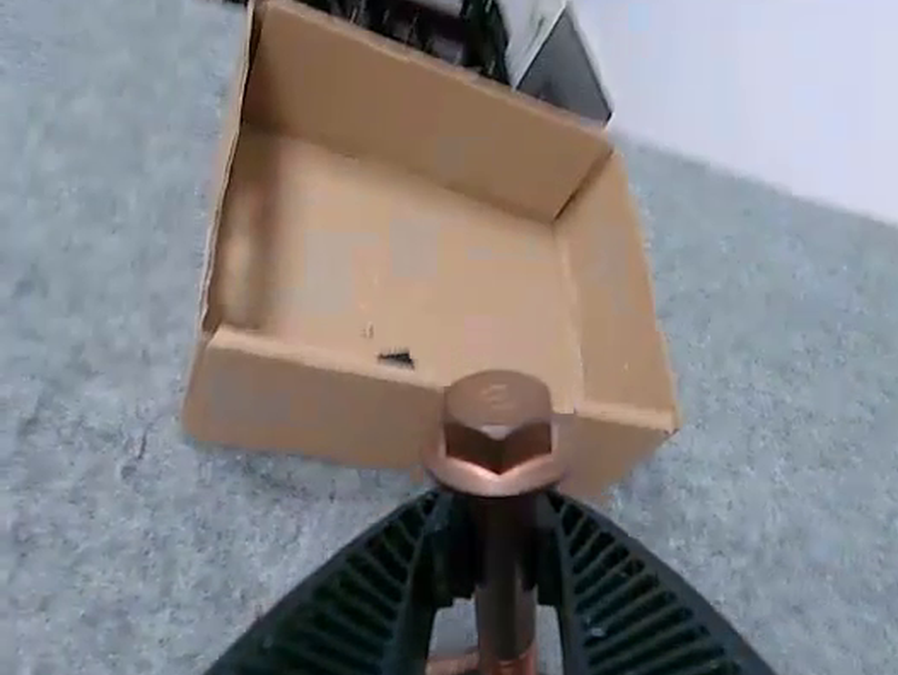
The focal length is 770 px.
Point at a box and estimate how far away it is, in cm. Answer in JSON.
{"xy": [427, 228], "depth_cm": 40.9}
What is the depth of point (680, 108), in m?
0.923
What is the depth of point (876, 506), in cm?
44.6
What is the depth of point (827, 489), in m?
0.438
